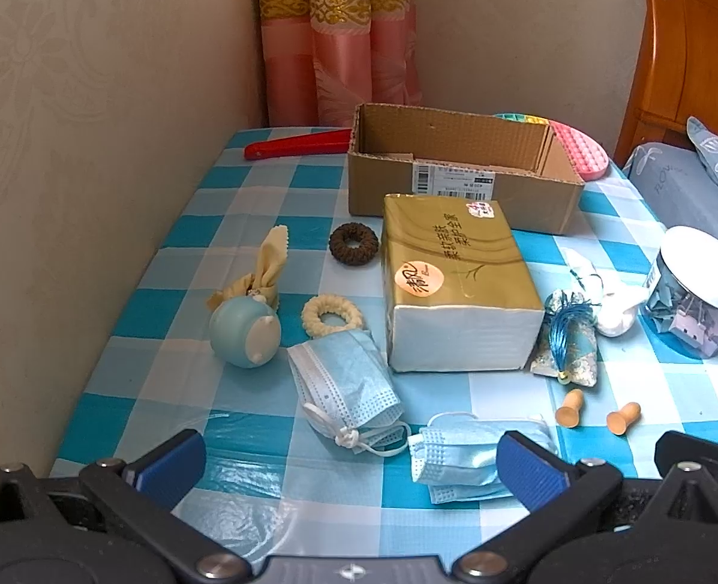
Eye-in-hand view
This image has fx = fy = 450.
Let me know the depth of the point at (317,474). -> 23.8 cm.
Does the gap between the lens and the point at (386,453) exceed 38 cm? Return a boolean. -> False
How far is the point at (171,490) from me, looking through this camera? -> 11.1 cm.
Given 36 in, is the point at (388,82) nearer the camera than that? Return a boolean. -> True
